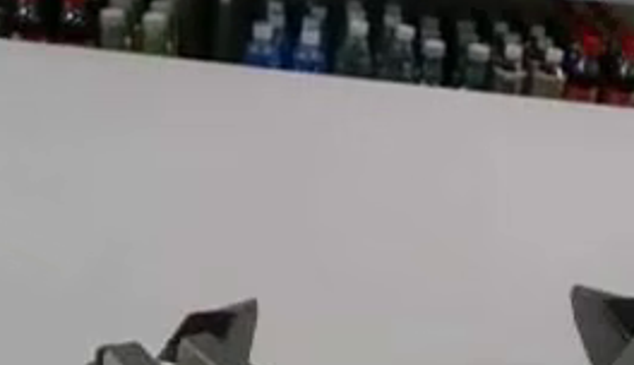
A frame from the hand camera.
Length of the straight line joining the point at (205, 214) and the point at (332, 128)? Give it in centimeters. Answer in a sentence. The estimated distance from the point at (332, 128) to the point at (205, 214) is 14.1 centimetres.
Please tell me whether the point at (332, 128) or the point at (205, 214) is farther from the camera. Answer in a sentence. Looking at the point at (332, 128) and the point at (205, 214), the one further back is the point at (332, 128).
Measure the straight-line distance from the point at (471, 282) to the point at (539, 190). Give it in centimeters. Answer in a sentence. Between the point at (471, 282) and the point at (539, 190), the distance is 12.2 centimetres.
